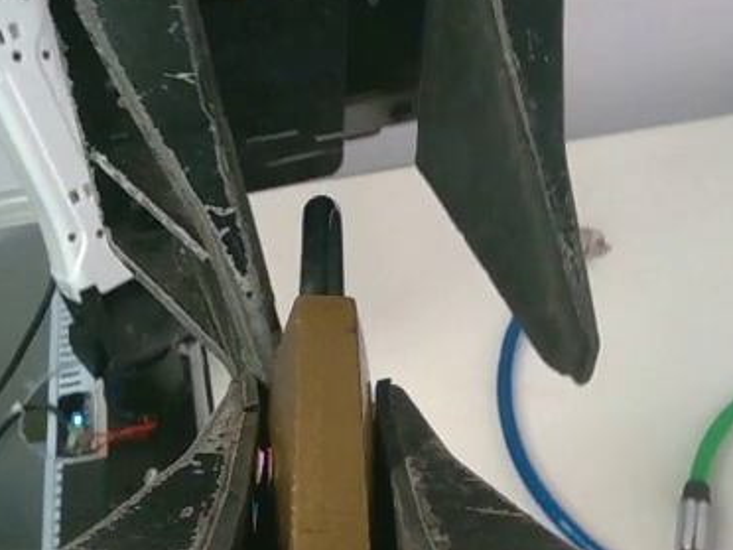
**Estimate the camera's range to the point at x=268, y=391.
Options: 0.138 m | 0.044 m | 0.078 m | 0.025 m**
0.138 m

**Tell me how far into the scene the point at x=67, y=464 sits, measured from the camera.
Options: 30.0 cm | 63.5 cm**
63.5 cm

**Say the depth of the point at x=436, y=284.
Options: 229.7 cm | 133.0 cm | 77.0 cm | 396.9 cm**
77.0 cm

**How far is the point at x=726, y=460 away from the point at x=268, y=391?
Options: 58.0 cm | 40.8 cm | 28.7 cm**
58.0 cm

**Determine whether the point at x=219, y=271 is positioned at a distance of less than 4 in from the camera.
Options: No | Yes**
No

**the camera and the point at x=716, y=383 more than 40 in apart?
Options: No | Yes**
No

